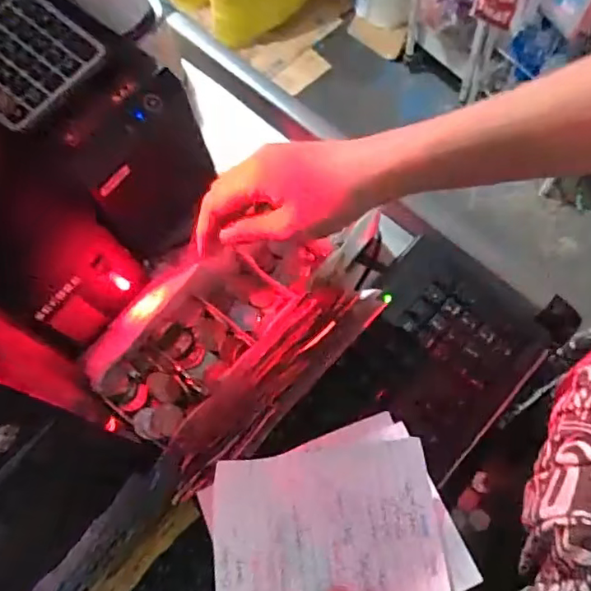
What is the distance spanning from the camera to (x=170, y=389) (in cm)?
45.7

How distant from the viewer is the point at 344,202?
1.227ft

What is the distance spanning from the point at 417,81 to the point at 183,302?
1.568 m

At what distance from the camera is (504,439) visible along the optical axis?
676mm

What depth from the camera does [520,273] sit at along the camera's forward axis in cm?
155.8

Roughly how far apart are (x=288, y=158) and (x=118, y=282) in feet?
0.714

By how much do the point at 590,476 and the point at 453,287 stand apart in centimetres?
21.0

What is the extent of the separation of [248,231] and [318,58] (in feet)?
5.432

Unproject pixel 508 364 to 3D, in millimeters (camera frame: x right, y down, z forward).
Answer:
(186, 60, 479)

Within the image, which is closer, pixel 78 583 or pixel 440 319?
pixel 78 583

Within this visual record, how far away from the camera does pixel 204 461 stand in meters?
0.434

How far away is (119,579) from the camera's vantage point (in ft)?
1.371

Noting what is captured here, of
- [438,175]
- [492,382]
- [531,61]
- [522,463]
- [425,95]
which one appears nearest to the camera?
[438,175]

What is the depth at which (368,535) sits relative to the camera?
1.007ft

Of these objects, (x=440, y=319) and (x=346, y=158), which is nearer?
(x=346, y=158)

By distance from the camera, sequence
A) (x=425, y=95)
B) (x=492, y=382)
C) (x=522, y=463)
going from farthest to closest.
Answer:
1. (x=425, y=95)
2. (x=522, y=463)
3. (x=492, y=382)

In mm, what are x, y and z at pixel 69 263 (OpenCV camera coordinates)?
(-185, -24, 489)

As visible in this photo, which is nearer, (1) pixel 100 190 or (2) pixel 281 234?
(2) pixel 281 234

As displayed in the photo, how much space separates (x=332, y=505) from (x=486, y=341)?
0.242 meters

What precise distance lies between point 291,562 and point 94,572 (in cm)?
18.7

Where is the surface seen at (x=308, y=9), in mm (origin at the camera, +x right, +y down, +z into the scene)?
(48, -918, 1930)

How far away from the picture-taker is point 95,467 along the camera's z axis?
0.423m

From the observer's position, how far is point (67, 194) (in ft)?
1.583
